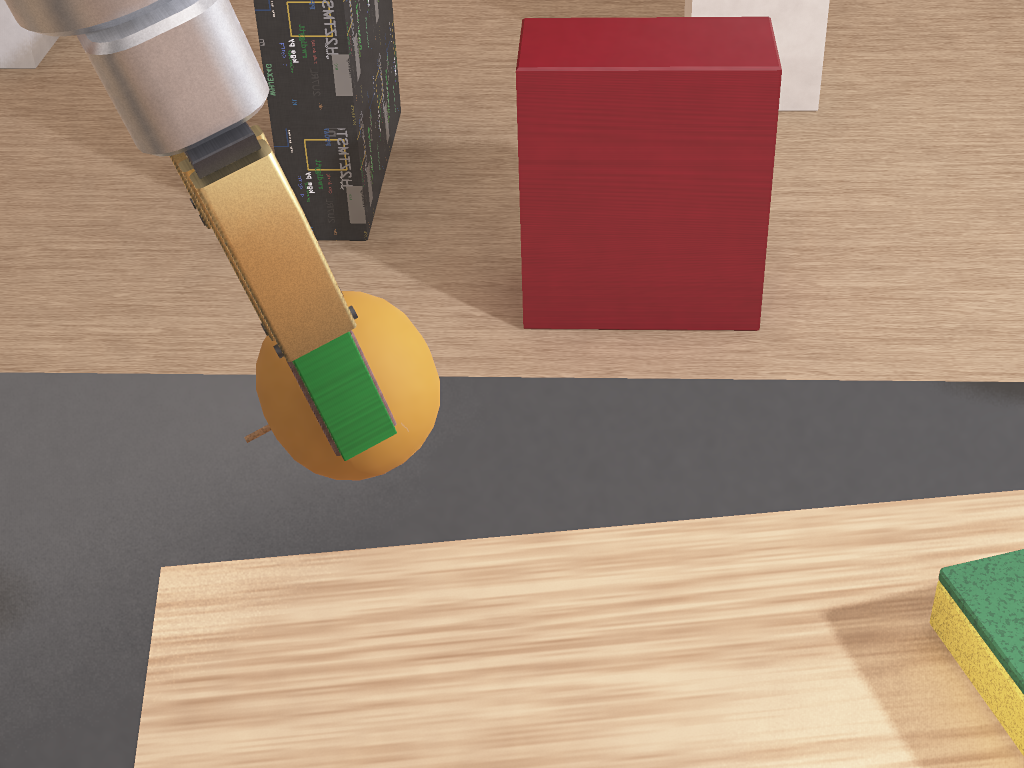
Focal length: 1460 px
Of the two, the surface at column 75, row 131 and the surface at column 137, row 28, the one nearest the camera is the surface at column 137, row 28.
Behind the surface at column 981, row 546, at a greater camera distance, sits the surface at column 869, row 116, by 2.20 meters.
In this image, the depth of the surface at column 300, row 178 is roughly 2.48 meters.
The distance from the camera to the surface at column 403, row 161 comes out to 2.78 meters.
